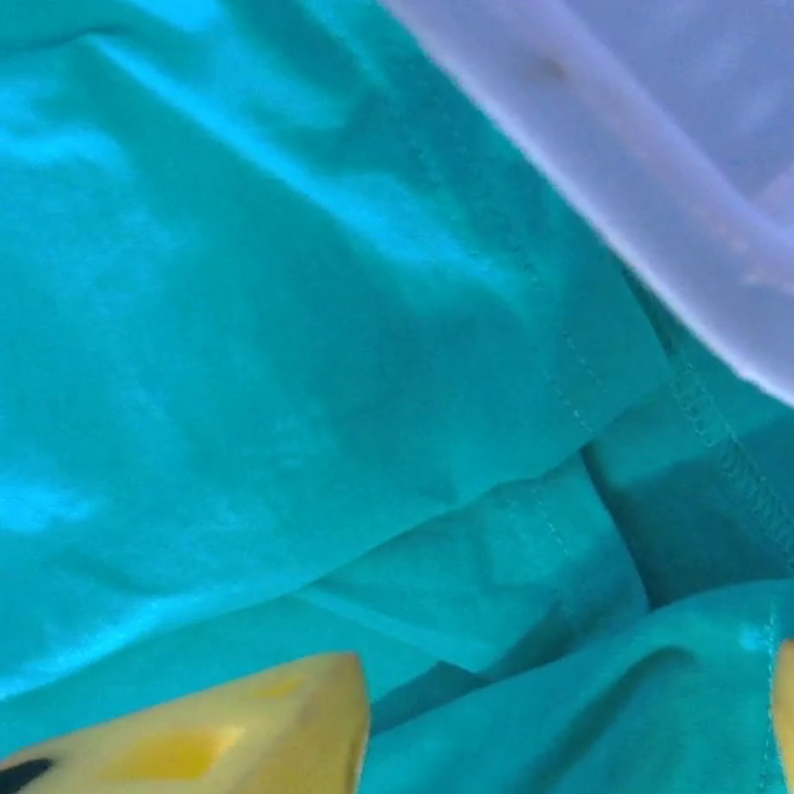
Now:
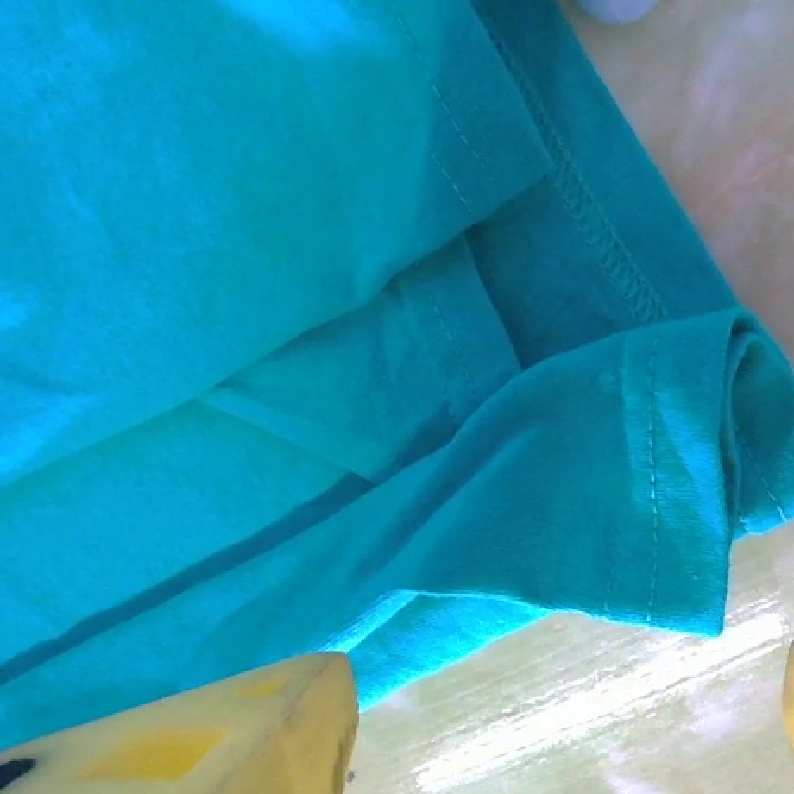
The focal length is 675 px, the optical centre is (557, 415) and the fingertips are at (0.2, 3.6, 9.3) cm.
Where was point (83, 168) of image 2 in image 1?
[151, 363]
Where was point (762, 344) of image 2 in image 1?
out of view
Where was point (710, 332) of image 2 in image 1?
out of view
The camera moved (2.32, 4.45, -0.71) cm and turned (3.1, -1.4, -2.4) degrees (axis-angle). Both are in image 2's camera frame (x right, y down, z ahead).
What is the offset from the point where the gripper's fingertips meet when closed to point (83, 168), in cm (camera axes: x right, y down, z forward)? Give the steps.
Match in image 1: (151, 363)
Lens distortion: small
Corrected for the turn = (151, 363) rotated by (-3.1, 1.4, 2.4) degrees = (176, 384)
Shift in y = 384 - 168 = 216 px
Pixels from centre = 384 - 415 = -31 px
Depth = (focal length * move down - pixels from centre * move ahead) / shift = (675 * 4.45 - (-31) * (-0.71)) / 216 = (3003.75 - 22.01) / 216 = 2981.74 / 216 = 13.8 cm
Right of the camera = (x - centre x) * depth / focal length = (83 - 557) * 13.8 / 675 = -9.7 cm
Down from the camera = (y - centre y) * depth / focal length = (168 - 415) * 13.8 / 675 = -5.0 cm
From the fingertips = (right, down, depth) - fingertips = (-9.7, -5.0, 13.8) - (0.2, 3.6, 9.3) = (-9.9, -8.6, 4.5) cm
Between the fingers? no
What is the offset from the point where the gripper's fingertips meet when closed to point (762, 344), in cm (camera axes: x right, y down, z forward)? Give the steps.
Match in image 1: out of view, so can't triangulate
Depth ~ 9.9 cm
Right of the camera = (x - centre x) * depth / focal length = (762 - 557) * 9.9 / 675 = 3.0 cm
Down from the camera = (y - centre y) * depth / focal length = (344 - 415) * 9.9 / 675 = -1.0 cm
From the fingertips = (right, down, depth) - fingertips = (3.0, -1.0, 9.9) - (0.2, 3.6, 9.3) = (2.8, -4.6, 0.6) cm
Between the fingers? no
